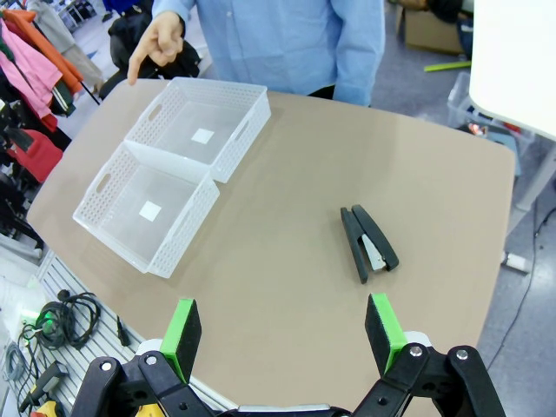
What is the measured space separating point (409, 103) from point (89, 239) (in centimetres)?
179.7

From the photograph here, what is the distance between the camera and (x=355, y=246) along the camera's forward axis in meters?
0.459

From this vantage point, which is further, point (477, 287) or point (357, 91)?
point (357, 91)

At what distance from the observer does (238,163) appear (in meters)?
0.628

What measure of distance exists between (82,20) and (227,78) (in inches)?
225.73

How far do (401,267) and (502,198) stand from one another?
223mm

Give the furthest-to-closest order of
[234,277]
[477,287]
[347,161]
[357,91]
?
[357,91] > [347,161] > [234,277] > [477,287]

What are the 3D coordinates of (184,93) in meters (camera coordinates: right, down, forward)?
(-0.240, -0.310, 0.749)

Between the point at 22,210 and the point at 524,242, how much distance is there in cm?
380.2

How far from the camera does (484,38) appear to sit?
64.8 centimetres

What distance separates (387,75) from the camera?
189.0cm

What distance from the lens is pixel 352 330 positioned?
42.8cm

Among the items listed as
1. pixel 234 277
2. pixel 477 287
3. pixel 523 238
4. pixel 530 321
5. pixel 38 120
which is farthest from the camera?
pixel 38 120

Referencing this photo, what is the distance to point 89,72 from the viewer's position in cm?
228.5

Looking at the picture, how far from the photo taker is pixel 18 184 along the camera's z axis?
8.315ft

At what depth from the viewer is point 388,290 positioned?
0.440 m

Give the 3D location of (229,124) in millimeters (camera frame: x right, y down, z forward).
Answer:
(-109, -201, 686)

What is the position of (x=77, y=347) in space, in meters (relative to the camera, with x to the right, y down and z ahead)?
(-0.541, 0.359, 0.678)

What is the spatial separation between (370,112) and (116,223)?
0.598 m

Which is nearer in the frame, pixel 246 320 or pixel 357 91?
pixel 246 320

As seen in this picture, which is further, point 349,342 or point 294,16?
point 294,16

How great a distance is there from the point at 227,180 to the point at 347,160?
0.770ft

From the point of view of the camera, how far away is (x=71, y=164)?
831mm
